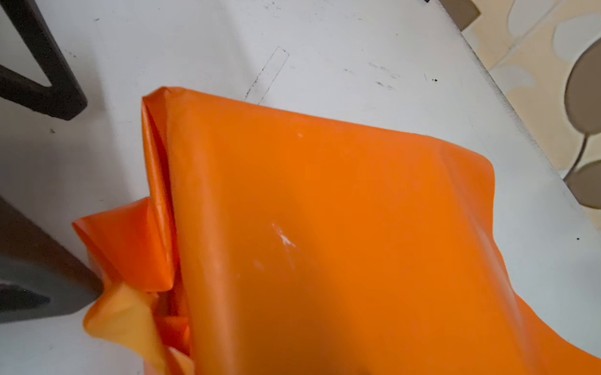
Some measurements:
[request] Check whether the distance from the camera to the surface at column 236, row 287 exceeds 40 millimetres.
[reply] yes
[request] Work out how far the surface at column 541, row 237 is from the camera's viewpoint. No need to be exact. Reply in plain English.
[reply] Roughly 388 millimetres from the viewpoint.
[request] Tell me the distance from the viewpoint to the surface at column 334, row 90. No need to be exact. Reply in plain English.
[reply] About 312 millimetres from the camera.
